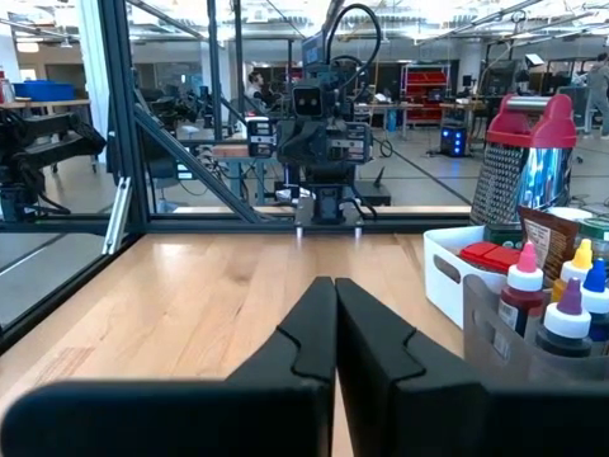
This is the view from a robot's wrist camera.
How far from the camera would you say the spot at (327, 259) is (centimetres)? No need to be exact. Roughly 65 cm from the viewpoint.
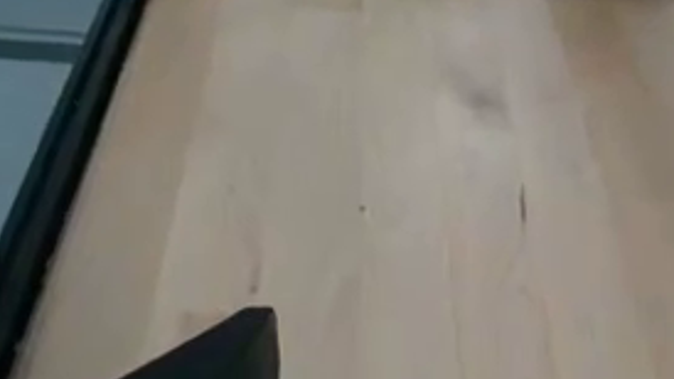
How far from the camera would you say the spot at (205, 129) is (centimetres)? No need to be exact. Roughly 47 cm from the viewpoint.
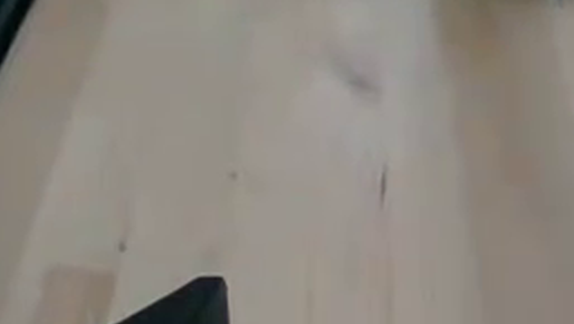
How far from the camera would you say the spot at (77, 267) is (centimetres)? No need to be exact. Roughly 37 cm from the viewpoint.
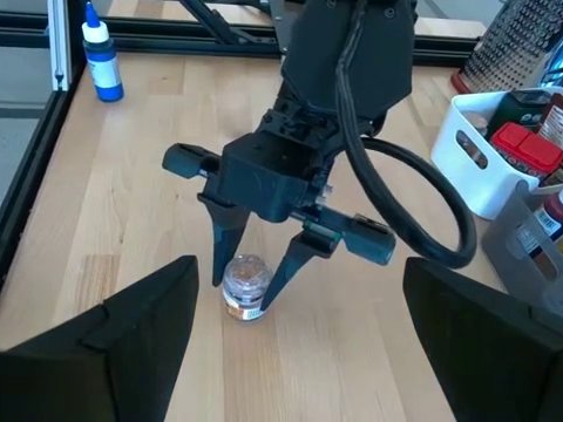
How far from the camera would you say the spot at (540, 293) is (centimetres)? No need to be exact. Roughly 35 cm from the viewpoint.
